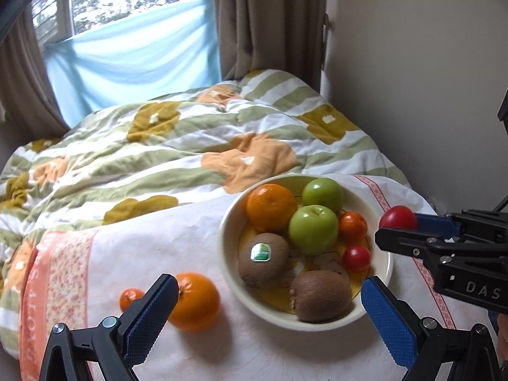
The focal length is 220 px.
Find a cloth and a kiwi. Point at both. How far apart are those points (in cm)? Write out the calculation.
Cloth: pixel (159, 51), depth ≈ 87.9 cm
Kiwi: pixel (264, 259), depth ≈ 20.0 cm
Difference in the image plane ≈ 120.8 cm
Depth difference = 87.9 - 20.0 = 67.9 cm
Straight-line distance = √(difference in the image plane² + depth difference²) = √(120.8² + 67.9²) = 138.6 cm
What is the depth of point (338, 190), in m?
0.252
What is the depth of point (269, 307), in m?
0.202
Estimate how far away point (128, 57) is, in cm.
81.4
